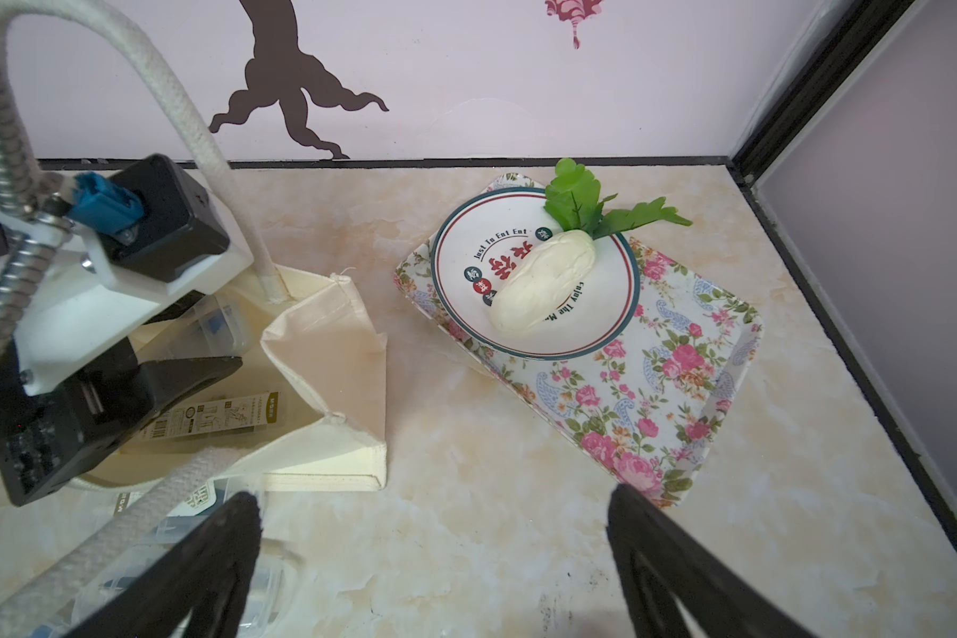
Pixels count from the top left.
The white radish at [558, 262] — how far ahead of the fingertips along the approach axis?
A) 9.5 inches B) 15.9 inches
A)
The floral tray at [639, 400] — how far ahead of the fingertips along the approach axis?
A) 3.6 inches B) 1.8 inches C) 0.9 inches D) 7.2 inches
D)
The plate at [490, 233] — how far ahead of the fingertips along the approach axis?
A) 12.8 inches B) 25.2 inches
A)
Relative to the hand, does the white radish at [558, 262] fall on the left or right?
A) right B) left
A)
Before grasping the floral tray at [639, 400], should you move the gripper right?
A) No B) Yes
B)
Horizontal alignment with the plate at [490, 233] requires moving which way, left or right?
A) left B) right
B)
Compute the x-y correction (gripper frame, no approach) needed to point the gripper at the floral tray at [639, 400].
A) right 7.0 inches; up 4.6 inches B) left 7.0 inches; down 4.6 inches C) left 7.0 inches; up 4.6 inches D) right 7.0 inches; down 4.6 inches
D)
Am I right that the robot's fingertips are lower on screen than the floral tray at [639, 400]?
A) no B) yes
B)
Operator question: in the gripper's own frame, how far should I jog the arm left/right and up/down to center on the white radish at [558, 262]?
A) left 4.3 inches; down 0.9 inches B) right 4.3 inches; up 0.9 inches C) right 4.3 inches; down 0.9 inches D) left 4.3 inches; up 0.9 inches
C)
